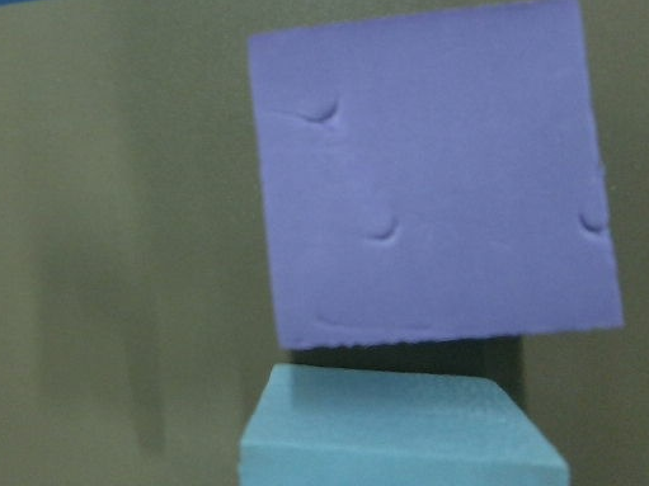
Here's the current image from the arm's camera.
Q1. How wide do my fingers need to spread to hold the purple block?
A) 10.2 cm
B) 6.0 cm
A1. B

